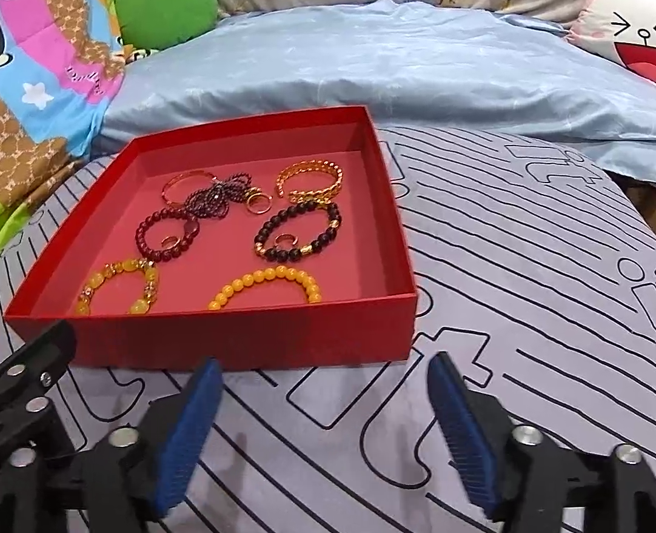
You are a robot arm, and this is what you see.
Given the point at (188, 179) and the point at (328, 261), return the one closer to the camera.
I'd say the point at (328, 261).
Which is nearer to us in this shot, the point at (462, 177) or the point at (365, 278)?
It looks like the point at (365, 278) is nearer.
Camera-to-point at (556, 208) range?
I'd estimate 27.1 cm.
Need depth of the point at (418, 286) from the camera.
I'd say 22.5 cm.
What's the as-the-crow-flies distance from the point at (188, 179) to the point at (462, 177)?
About 25.9 cm, straight-line.
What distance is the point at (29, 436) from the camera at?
It's about 6.6 cm away.
